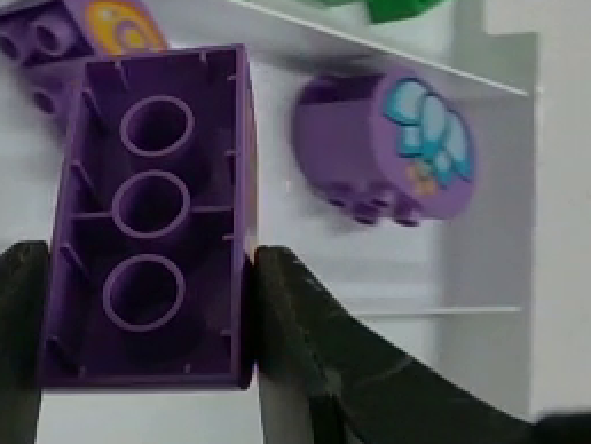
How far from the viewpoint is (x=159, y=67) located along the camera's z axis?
160 mm

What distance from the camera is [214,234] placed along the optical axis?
0.473 feet

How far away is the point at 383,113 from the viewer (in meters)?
0.274

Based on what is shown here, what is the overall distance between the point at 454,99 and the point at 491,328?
0.088 meters

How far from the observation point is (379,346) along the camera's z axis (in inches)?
3.98

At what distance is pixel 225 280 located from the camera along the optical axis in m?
0.140

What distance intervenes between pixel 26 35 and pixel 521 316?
216 millimetres

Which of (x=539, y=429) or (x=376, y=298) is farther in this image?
(x=376, y=298)

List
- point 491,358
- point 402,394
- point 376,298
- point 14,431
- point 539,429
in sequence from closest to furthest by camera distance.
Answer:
point 539,429 → point 402,394 → point 14,431 → point 376,298 → point 491,358

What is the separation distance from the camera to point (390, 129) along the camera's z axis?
0.908ft

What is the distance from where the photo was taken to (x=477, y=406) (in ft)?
0.278

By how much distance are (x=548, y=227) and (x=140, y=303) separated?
32.1 centimetres

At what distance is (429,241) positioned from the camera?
1.155 ft

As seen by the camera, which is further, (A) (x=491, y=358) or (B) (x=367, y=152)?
(A) (x=491, y=358)

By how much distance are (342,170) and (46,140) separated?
0.100 meters

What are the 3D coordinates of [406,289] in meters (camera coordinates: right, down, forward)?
(0.040, 0.025, 0.340)

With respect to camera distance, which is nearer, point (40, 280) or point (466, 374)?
point (40, 280)

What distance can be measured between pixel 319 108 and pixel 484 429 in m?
0.215

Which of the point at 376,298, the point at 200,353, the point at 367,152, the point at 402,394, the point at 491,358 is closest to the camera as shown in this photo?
the point at 402,394

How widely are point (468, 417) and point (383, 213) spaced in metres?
0.221

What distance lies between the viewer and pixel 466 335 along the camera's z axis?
0.356 m

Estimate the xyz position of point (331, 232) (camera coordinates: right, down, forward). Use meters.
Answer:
(0.011, 0.003, 0.307)

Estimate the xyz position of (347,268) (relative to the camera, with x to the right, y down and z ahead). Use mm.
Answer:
(17, 16, 314)
